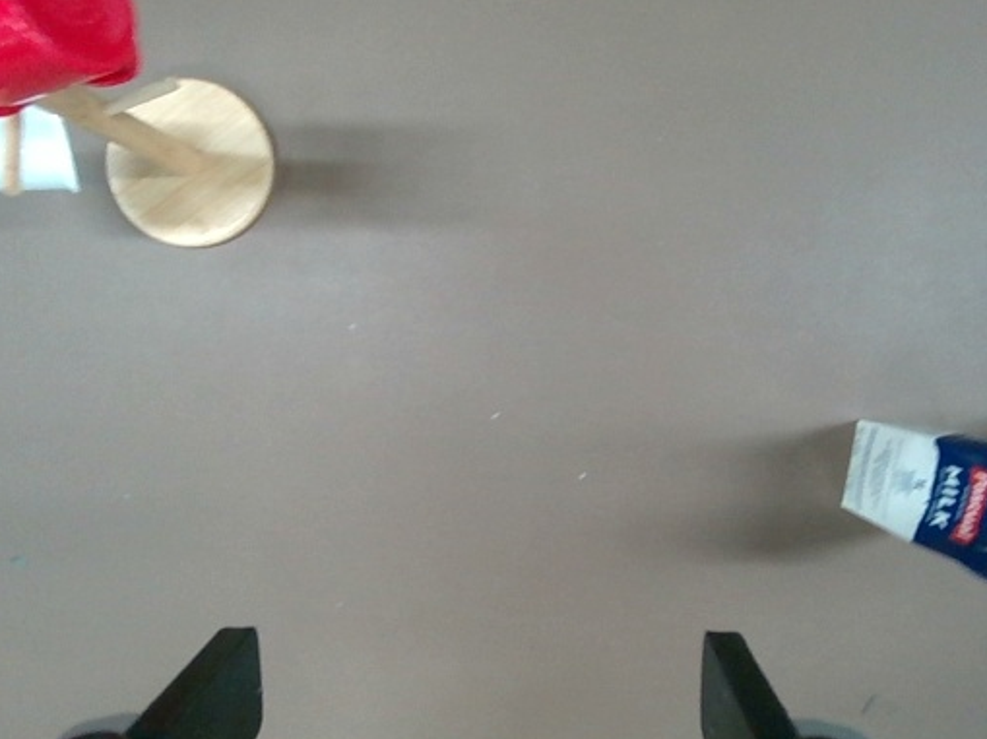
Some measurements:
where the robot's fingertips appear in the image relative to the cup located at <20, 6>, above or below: below
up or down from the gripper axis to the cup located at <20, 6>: up
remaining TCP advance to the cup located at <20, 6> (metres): 0.13
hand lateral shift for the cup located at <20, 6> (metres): left 0.18
